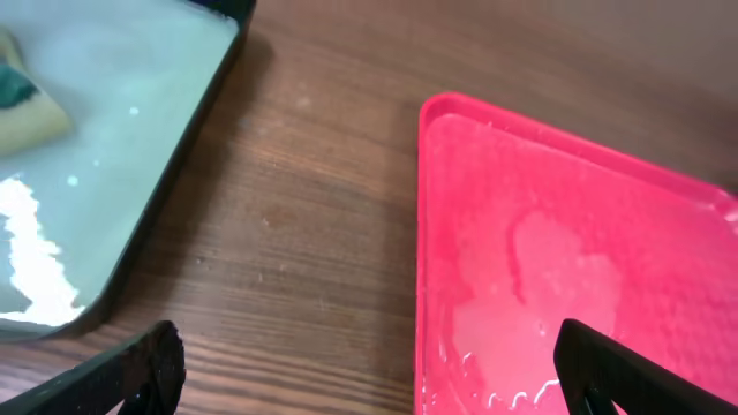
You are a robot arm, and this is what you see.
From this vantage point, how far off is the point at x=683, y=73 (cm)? 54.9 centimeters
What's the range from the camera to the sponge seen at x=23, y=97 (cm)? 19.0 centimeters
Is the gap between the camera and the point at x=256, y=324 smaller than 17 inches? yes
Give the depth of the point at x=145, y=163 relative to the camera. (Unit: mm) 220 millimeters
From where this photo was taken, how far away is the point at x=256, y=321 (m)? 0.203 meters
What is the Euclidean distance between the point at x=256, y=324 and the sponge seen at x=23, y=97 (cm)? 16.7 centimeters
